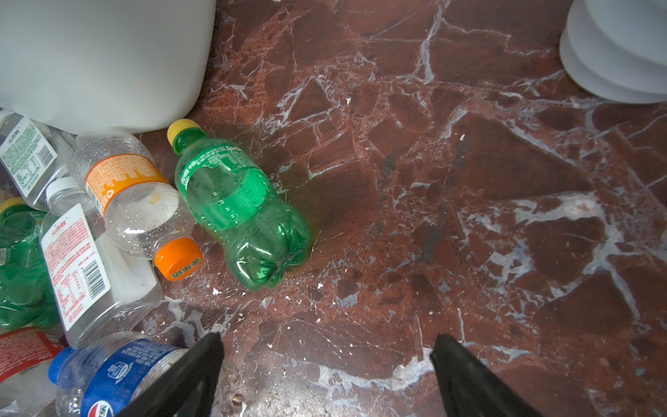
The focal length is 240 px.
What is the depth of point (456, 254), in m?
0.172
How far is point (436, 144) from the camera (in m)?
0.192
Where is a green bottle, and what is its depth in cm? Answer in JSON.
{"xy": [234, 209], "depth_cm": 16.0}
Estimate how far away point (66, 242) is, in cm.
20.6
